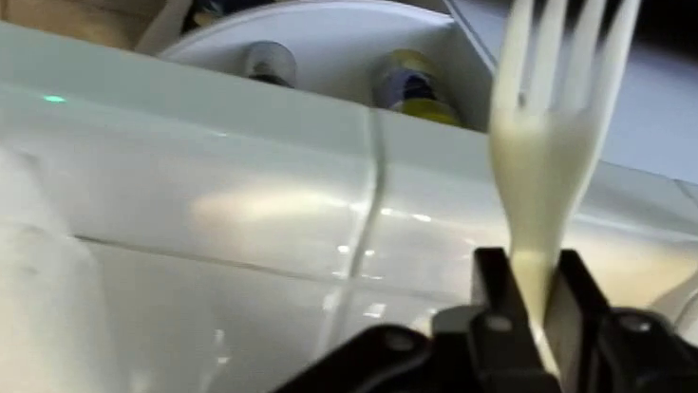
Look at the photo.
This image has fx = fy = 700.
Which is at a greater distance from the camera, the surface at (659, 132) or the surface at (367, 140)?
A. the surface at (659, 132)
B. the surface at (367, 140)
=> A. the surface at (659, 132)
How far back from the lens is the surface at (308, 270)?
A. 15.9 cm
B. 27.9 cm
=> B. 27.9 cm
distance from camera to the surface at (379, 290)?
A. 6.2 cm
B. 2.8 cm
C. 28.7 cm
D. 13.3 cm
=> C. 28.7 cm
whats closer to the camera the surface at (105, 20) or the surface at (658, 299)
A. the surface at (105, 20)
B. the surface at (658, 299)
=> B. the surface at (658, 299)
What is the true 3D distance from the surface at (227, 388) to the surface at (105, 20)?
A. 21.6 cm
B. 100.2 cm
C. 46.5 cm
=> B. 100.2 cm
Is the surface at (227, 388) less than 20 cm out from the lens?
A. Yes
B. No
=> B. No
